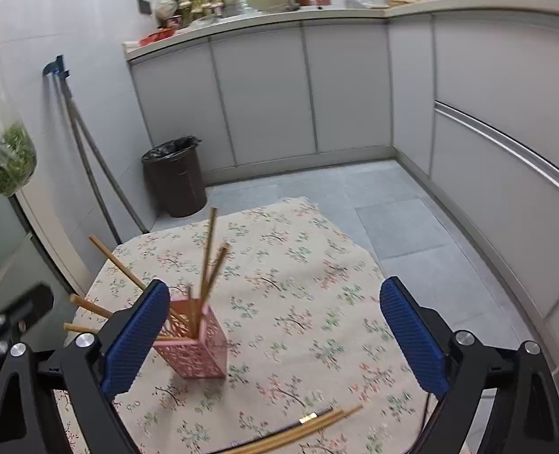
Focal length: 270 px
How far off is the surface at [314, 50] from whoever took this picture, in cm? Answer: Approximately 100.8 cm.
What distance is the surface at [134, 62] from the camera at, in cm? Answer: I'd estimate 96.6 cm.
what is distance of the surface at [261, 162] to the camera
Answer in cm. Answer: Approximately 132.7 cm.
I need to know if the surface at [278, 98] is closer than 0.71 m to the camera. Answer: Nope
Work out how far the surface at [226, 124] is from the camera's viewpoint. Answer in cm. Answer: It's 119.7 cm away.
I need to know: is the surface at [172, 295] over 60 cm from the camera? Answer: Nope
